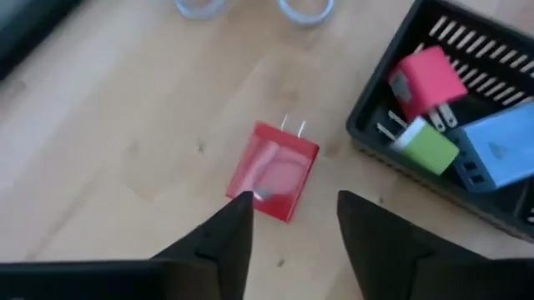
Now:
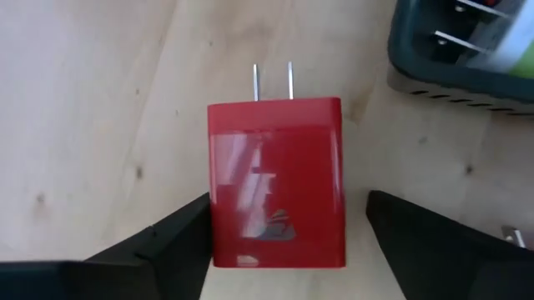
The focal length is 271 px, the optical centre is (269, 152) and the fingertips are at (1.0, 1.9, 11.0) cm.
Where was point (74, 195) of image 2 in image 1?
[157, 149]
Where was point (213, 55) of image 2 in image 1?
[263, 100]
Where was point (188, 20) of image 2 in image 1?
[257, 80]
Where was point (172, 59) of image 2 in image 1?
[242, 96]
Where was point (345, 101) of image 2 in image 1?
[324, 146]
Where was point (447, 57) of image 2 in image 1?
[384, 141]
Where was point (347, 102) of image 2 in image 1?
[327, 147]
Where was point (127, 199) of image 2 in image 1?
[188, 161]
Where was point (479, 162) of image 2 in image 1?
[386, 199]
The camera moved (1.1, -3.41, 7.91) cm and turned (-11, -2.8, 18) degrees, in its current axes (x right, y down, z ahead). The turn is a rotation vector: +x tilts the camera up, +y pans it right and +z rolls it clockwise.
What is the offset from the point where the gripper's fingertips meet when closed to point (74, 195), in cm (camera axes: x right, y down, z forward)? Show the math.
Match in image 1: (157, 149)
Lens distortion: small
With the camera's turn undone = (157, 149) rotated by (11, 2.8, -18) degrees = (168, 130)
Parallax in x = 168 - 74 = 94 px
Pixels from centre = 168 - 269 = -101 px
Depth = (focal length · move right - pixels from centre · move ahead) / parallax = (271 · 1.1 - (-101) · 7.91) / 94 = (298.1 - (-798.91)) / 94 = 1097.01 / 94 = 11.7 cm
Right of the camera = (x - centre x) · depth / focal length = (74 - 269) · 11.7 / 271 = -8.4 cm
Down from the camera = (y - centre y) · depth / focal length = (195 - 152) · 11.7 / 271 = 1.9 cm
Offset = (right, down, depth) - fingertips = (-8.4, 1.9, 11.7) - (1.0, 1.9, 11.0) = (-9.4, 0.0, 0.7) cm
Would the fingertips close on that exact spot? no
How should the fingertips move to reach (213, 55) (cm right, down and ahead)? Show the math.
Match in image 1: (263, 100)
Lens distortion: small
With the camera's turn undone = (263, 100) rotated by (11, 2.8, -18) degrees = (251, 47)
Parallax in x = 251 - 213 = 38 px
Pixels from centre = 251 - 269 = -18 px
Depth = (focal length · move right - pixels from centre · move ahead) / parallax = (271 · 1.1 - (-18) · 7.91) / 38 = (298.1 - (-142.38)) / 38 = 440.48 / 38 = 11.6 cm
Right of the camera = (x - centre x) · depth / focal length = (213 - 269) · 11.6 / 271 = -2.4 cm
Down from the camera = (y - centre y) · depth / focal length = (55 - 152) · 11.6 / 271 = -4.2 cm
Offset = (right, down, depth) - fingertips = (-2.4, -4.2, 11.6) - (1.0, 1.9, 11.0) = (-3.4, -6.1, 0.6) cm
Would the fingertips close on that exact spot? no
